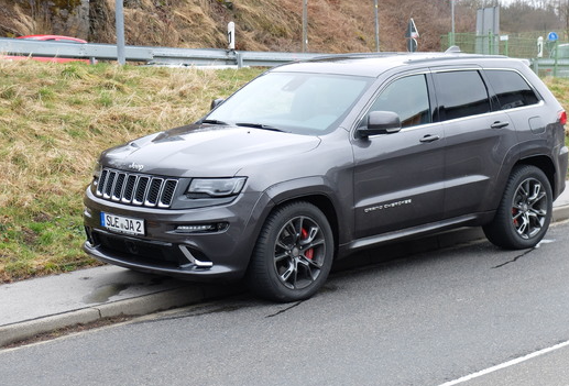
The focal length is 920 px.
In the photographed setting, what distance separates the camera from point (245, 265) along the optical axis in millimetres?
6788

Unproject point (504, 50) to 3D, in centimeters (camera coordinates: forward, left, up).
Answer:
(3159, -754, 490)

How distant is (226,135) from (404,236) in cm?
179

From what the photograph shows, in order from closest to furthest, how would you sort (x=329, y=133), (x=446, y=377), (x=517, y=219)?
(x=446, y=377)
(x=329, y=133)
(x=517, y=219)

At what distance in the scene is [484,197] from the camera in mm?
8475

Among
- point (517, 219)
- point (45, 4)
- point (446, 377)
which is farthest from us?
point (45, 4)

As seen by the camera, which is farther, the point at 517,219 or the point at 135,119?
the point at 135,119

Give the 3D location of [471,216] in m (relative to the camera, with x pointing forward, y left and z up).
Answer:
(8.44, -1.71, -0.21)

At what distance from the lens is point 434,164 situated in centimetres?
800

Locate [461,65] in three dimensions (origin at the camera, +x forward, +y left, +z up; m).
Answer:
(8.62, -1.66, 1.19)

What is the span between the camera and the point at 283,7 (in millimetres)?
36729

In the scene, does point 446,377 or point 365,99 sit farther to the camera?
point 365,99

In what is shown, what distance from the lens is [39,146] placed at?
10428 mm

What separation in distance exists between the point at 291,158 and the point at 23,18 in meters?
17.0

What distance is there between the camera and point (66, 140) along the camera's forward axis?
35.6ft

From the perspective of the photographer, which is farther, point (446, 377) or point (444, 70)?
point (444, 70)

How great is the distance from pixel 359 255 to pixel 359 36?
32.2m

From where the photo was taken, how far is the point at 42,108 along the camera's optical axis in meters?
11.6

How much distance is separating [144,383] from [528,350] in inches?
95.5

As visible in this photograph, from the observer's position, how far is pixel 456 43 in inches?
1318

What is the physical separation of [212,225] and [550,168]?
13.5 feet

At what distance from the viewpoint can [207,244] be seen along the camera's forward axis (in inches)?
261

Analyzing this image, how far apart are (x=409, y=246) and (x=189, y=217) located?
10.4 feet
